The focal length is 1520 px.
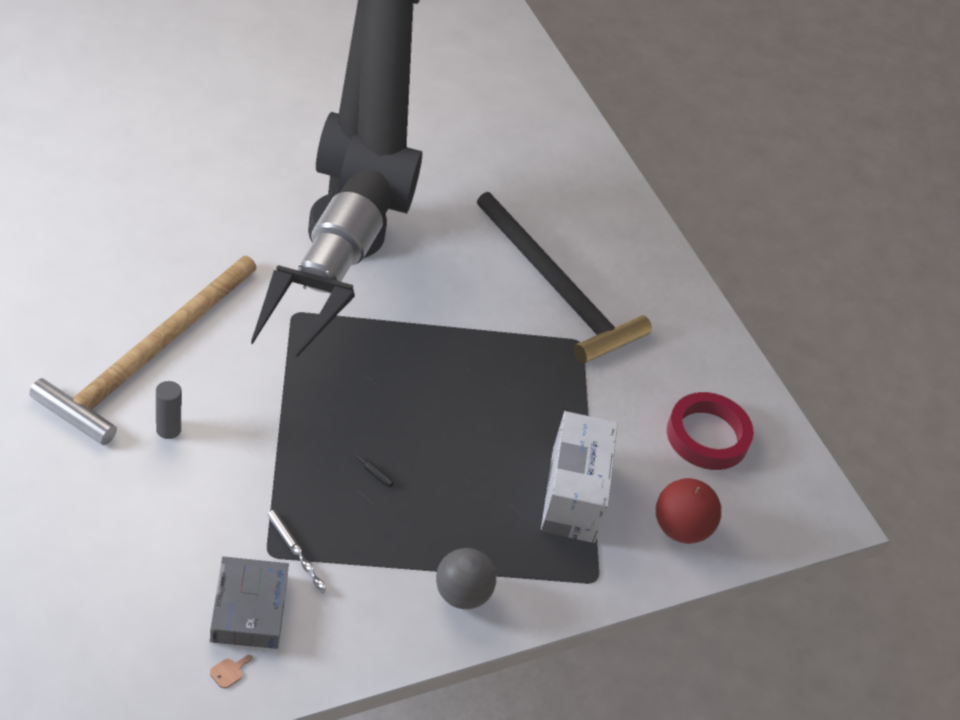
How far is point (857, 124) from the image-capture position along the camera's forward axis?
3.84 m

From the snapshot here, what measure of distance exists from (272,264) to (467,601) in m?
0.57

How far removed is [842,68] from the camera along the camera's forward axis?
3.99 m

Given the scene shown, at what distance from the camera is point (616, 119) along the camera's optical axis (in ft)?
12.17

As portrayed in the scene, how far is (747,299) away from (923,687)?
968 millimetres

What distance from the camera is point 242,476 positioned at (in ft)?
5.75

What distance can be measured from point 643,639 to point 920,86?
195.2cm

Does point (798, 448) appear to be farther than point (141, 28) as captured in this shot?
No

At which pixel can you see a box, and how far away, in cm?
(580, 477), 173.0 cm

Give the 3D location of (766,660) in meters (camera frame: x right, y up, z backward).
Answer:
(0.519, -0.544, -2.751)

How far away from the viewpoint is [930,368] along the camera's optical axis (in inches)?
130.21

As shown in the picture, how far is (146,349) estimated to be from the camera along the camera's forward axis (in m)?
1.82

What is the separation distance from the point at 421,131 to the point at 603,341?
0.47m

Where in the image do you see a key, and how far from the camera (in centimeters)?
[228, 671], 158.3 centimeters

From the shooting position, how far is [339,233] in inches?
69.35

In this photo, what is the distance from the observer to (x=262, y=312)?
1713 mm

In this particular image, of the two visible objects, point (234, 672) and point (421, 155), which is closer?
point (234, 672)

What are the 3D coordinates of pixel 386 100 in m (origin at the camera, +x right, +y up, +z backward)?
(-0.111, 0.309, -1.810)

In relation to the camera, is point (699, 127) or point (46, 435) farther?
point (699, 127)
